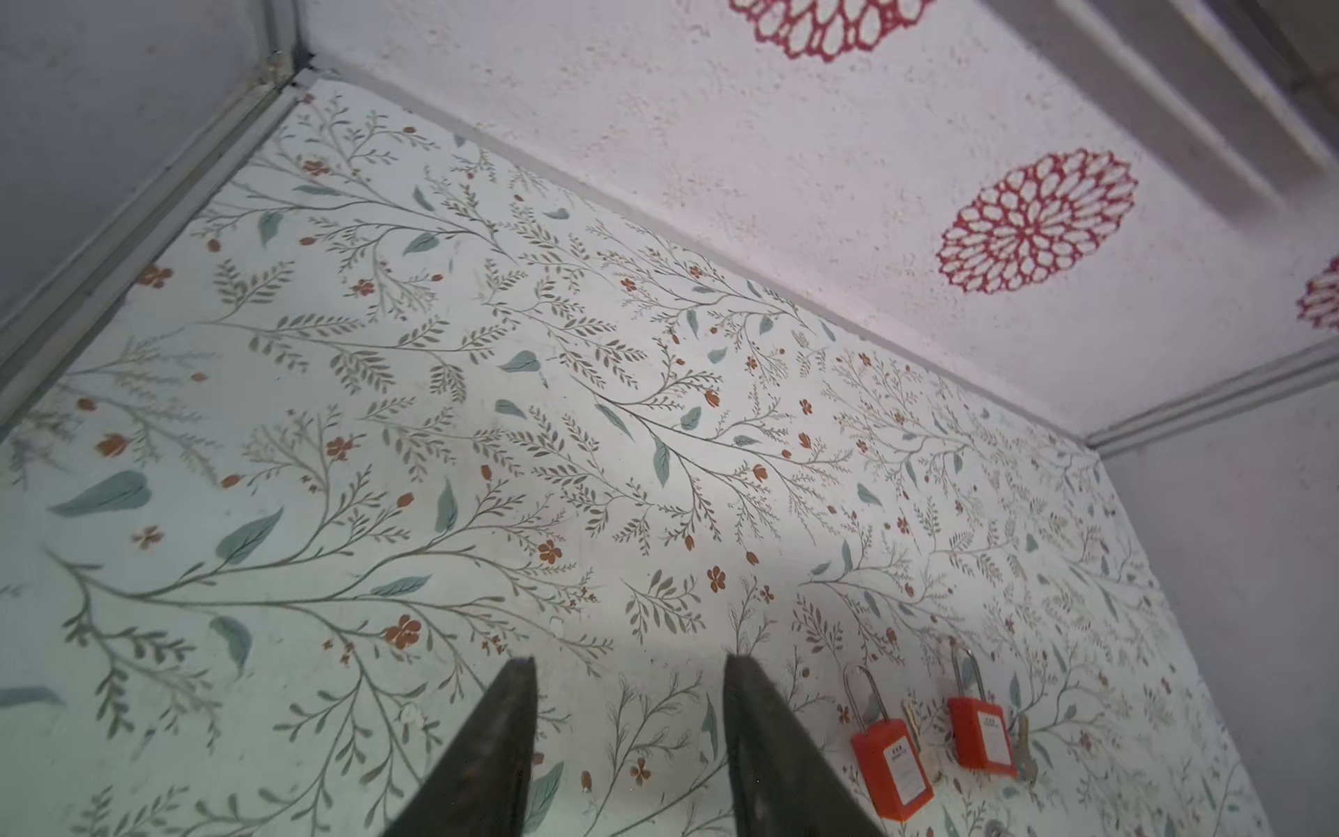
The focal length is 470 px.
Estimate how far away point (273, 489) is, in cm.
25.5
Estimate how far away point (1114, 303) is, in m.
0.578
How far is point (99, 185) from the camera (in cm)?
30.6
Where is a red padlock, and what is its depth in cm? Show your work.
Pixel: (886, 751)
Edge pixels: (854, 751), (908, 730)
Apparent size = √((908 − 854)² + (751 − 730)²) = 58 px
Physical size ≈ 4.2 cm
Distance = focal length × physical size / apparent size = 470 × 4.2 / 58 = 34.0 cm
